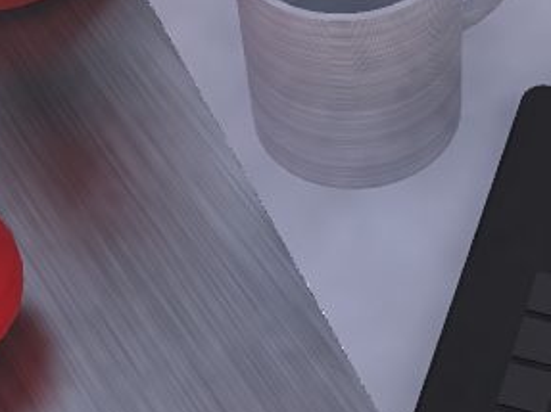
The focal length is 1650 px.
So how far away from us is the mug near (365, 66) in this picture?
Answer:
55.5 cm
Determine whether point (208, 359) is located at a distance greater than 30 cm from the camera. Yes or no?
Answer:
yes
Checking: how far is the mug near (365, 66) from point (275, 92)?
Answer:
4.2 cm
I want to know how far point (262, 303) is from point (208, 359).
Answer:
2.9 cm
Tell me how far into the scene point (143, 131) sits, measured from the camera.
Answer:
63.6 cm
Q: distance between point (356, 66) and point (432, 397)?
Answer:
11.4 cm
